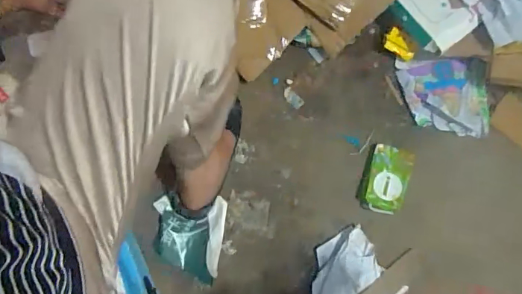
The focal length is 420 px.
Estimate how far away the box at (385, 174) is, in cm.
75.1
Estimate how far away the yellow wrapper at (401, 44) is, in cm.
79.7
